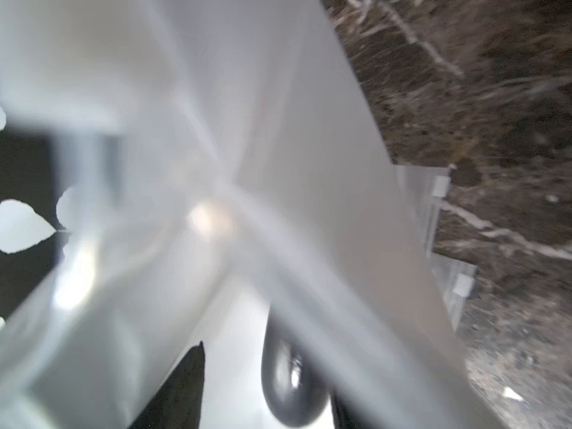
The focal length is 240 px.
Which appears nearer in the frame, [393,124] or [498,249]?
[498,249]

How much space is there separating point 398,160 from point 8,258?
26.40 inches

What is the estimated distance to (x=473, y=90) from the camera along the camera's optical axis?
0.523ft

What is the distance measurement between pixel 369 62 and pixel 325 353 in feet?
0.692

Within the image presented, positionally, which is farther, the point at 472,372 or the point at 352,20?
the point at 352,20

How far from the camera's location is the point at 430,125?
17.3 centimetres

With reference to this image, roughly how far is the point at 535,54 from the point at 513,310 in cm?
12.9

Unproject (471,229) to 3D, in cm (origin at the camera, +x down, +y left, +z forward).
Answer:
(0.9, -11.1, 15.8)

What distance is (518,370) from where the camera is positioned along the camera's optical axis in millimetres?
144

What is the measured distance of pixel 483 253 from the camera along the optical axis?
154 mm

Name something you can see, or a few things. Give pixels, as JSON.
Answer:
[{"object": "dark glossy eggplant", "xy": [290, 389]}]

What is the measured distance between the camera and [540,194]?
14.1cm

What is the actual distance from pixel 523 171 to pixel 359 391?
0.167m

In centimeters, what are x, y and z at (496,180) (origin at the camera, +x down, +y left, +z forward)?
(-1.8, -11.9, 15.2)

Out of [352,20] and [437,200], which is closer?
[437,200]

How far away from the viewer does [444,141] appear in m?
0.167

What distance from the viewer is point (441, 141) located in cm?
16.9

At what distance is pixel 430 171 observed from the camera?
171 millimetres
